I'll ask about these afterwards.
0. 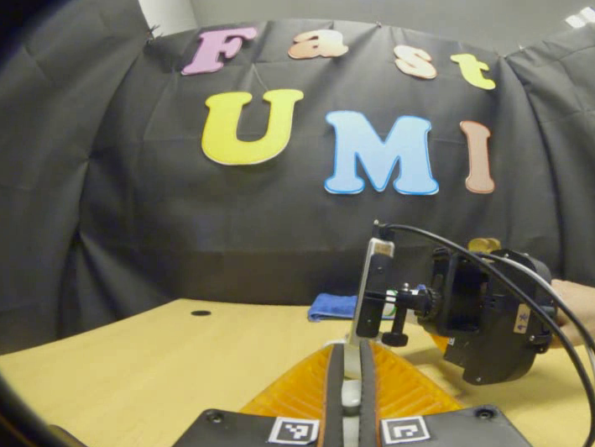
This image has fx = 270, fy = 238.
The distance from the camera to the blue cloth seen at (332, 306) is 69 centimetres.
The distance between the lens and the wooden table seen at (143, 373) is 30 centimetres.
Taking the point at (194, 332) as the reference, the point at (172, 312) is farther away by 15 centimetres.
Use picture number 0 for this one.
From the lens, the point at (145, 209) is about 80 centimetres away.
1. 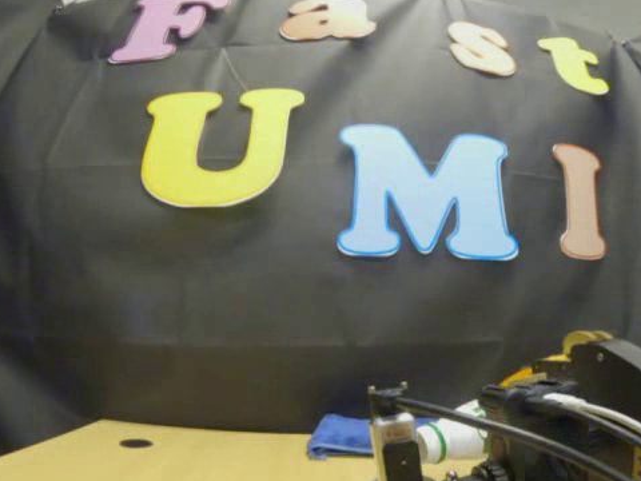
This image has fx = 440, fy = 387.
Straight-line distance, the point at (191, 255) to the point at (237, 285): 11 centimetres.
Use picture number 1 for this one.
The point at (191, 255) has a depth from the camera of 79 centimetres.
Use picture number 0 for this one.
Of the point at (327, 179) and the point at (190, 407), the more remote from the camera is the point at (327, 179).
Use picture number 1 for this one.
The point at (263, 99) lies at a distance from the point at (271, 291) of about 49 centimetres.
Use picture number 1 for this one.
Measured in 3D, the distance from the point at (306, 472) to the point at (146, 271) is 51 centimetres.
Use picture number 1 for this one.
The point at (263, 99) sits 91 centimetres from the camera.
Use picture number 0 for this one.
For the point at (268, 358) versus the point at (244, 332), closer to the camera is the point at (268, 358).
